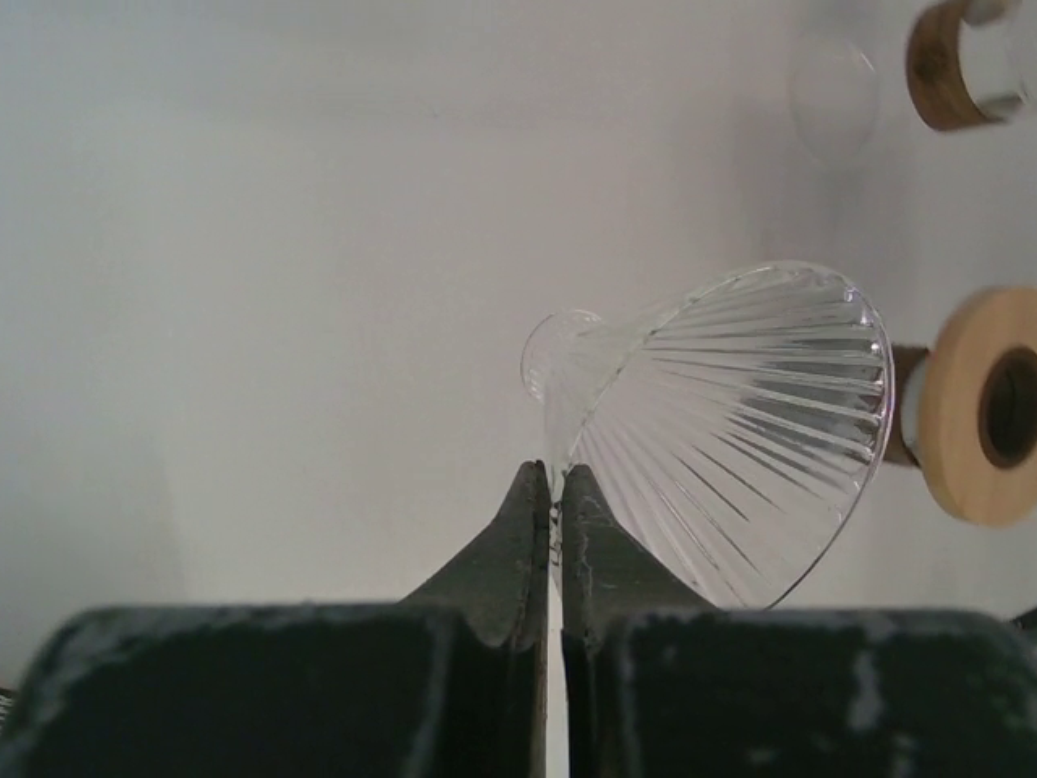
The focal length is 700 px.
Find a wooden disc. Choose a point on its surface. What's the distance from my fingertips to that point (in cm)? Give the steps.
Where the fingertips would meet: at (558, 475), depth ≈ 14.9 cm
Wooden disc: at (1003, 397), depth ≈ 34.8 cm
Forward = object depth − fingertip depth = 34.8 − 14.9 = 19.9 cm
Right of the fingertips ≈ 22.2 cm
Down from the fingertips ≈ -1.5 cm
Straight-line distance = √(forward² + right² + down²) = √(19.9² + 22.2² + (-1.5)²) = 29.9 cm
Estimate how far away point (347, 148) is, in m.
0.313
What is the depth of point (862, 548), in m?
0.518
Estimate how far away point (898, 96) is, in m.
0.490
